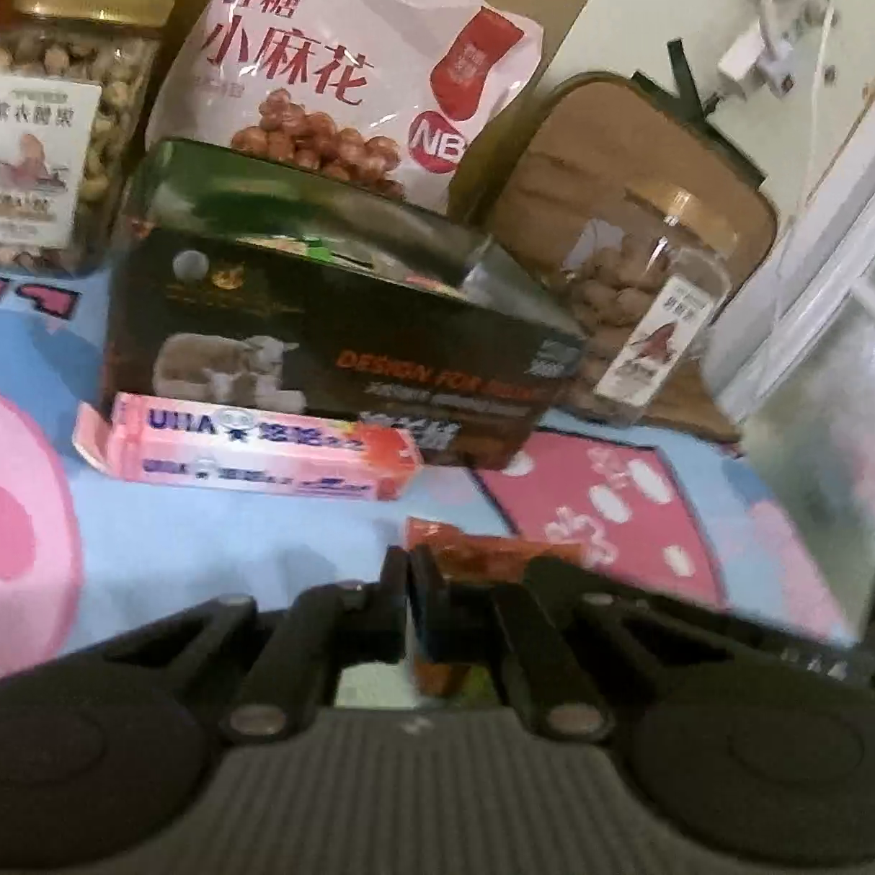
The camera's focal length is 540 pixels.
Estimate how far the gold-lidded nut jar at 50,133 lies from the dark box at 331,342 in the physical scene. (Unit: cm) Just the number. 17.1
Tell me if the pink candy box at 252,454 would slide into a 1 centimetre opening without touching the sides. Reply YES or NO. NO.
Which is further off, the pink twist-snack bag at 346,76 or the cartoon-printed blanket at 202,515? pink twist-snack bag
